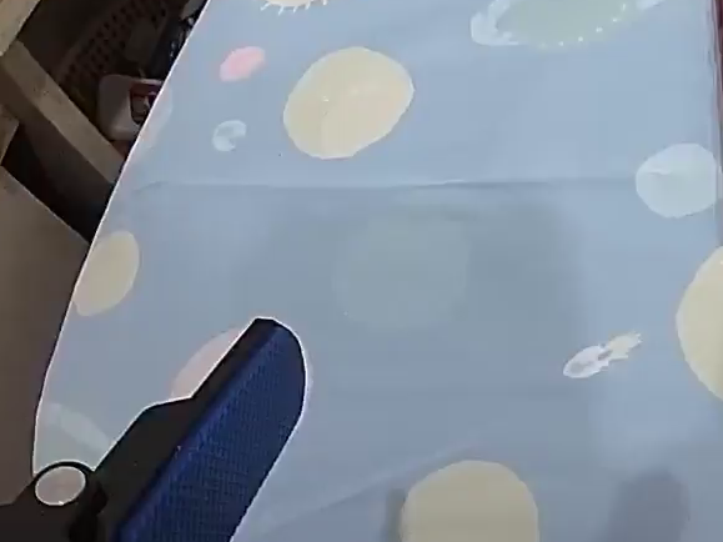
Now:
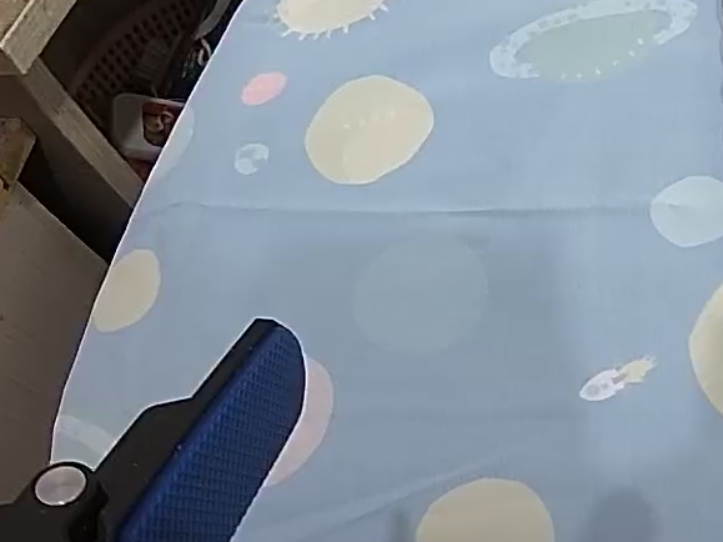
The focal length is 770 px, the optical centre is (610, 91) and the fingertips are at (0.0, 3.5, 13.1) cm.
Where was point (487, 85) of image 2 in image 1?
[468, 55]
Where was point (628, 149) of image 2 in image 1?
[612, 117]
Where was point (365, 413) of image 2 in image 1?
[348, 392]
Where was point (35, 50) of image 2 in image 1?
[12, 32]
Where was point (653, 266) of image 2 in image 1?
[639, 237]
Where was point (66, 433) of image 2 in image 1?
[50, 421]
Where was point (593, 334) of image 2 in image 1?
[578, 307]
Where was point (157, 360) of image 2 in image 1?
[137, 343]
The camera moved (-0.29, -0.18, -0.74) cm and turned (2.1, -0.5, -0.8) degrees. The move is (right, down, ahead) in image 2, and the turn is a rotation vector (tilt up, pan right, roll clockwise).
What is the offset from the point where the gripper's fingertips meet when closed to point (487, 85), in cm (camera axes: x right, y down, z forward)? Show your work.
Same point in image 1: (468, 55)
Lens distortion: too large to triangulate
Depth by eye ≈ 26.9 cm
Right of the camera = (x − centre x) × depth / focal length = (487 − 610) × 26.9 / 770 = -4.3 cm
Down from the camera = (y − centre y) × depth / focal length = (85 − 91) × 26.9 / 770 = -0.2 cm
Offset = (right, down, depth) − fingertips = (-4.3, -0.2, 26.9) − (0.0, 3.5, 13.1) = (-4.3, -3.7, 13.8) cm
Between the fingers? no
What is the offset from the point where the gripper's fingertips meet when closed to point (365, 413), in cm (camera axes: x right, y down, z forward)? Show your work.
Same point in image 1: (348, 392)
Lens distortion: too large to triangulate
Depth by eye ≈ 19.2 cm
Right of the camera ≈ -6.8 cm
Down from the camera ≈ 8.9 cm
Offset = (right, down, depth) − fingertips = (-6.8, 8.9, 19.2) − (0.0, 3.5, 13.1) = (-6.8, 5.4, 6.1) cm
Between the fingers? no
